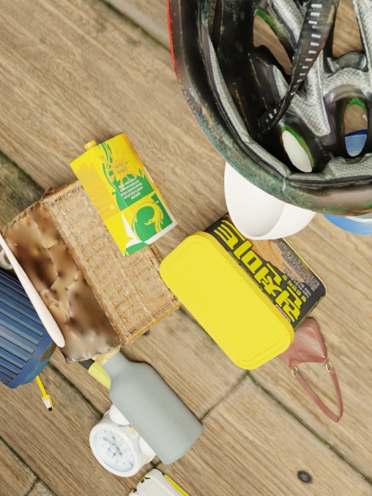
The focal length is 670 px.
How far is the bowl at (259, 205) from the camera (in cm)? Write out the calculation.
Edge pixels: (224, 167), (313, 217)
Actual size ≈ 9.0 cm
Apparent size = √((313 - 224)² + (217 - 167)²) = 102 px
Depth = focal length · actual size / apparent size = 670 · 9.0 / 102 = 59.1 cm
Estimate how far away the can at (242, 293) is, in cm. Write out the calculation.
Edge pixels: (191, 234), (290, 345)
Actual size ≈ 14.2 cm
Apparent size = √((290 - 191)² + (345 - 234)²) = 149 px
Depth = focal length · actual size / apparent size = 670 · 14.2 / 149 = 63.9 cm
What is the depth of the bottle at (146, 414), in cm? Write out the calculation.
Edge pixels: (109, 358), (188, 450)
Actual size ≈ 14.9 cm
Apparent size = √((188 - 109)² + (450 - 358)²) = 121 px
Depth = focal length · actual size / apparent size = 670 · 14.9 / 121 = 82.5 cm
